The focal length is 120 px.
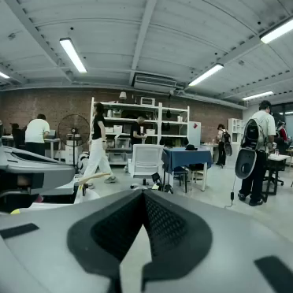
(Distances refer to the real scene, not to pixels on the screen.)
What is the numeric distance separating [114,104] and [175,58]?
1.902 metres

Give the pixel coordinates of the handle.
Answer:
(86, 179)

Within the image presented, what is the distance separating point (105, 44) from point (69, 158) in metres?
2.936

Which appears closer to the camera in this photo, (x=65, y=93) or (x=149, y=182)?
(x=149, y=182)

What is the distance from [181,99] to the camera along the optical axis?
12.623 feet

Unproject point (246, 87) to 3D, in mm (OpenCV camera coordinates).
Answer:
(3346, -1875, 2990)

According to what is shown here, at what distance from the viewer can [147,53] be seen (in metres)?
2.130

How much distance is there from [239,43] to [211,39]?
576 mm

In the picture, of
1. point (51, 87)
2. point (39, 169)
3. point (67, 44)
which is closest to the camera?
point (39, 169)

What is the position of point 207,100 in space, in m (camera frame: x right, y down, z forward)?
(2.234, -1.643, 3.857)

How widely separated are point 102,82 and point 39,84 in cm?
228.2

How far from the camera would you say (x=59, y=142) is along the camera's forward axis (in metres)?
3.233

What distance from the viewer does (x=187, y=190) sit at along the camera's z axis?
2.092 m

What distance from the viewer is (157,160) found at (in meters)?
1.823

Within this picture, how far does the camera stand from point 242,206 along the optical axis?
1422mm

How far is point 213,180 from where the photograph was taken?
8.233 feet

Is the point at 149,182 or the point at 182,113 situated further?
the point at 182,113

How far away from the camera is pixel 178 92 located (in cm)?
358.0
